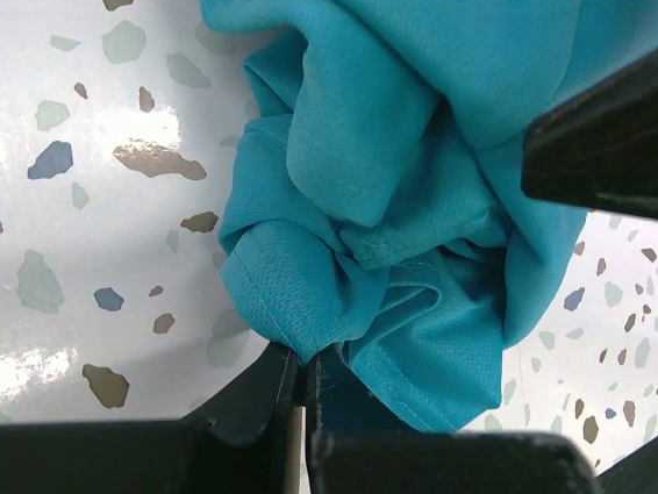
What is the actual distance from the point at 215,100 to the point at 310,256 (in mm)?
81

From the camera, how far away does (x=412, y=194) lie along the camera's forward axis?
120 millimetres

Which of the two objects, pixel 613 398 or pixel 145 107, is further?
pixel 613 398

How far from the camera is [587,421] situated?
27.8 cm

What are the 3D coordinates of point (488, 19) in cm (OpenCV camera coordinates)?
(3.3, -4.8, 9.5)

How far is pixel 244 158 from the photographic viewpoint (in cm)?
14.6

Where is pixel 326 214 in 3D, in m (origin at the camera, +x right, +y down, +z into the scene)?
(-0.001, -0.009, 0.131)

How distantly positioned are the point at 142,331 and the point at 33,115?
79mm

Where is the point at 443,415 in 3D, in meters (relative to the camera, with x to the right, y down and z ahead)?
(0.044, 0.064, 0.171)

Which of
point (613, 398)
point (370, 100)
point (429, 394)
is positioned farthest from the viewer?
point (613, 398)

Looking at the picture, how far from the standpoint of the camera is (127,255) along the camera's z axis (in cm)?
15.9

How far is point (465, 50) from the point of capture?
9.4 cm

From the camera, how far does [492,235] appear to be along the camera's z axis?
0.130m

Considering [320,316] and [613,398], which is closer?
[320,316]

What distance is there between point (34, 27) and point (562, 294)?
10.77 inches

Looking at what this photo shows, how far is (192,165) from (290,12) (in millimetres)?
72

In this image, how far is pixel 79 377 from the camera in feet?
0.508

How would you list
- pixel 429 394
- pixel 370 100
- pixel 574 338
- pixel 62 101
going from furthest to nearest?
pixel 574 338, pixel 429 394, pixel 62 101, pixel 370 100

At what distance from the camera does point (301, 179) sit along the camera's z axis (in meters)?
0.114

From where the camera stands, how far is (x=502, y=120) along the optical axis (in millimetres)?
98

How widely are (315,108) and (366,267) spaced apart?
0.047m

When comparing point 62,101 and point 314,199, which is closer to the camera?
point 314,199
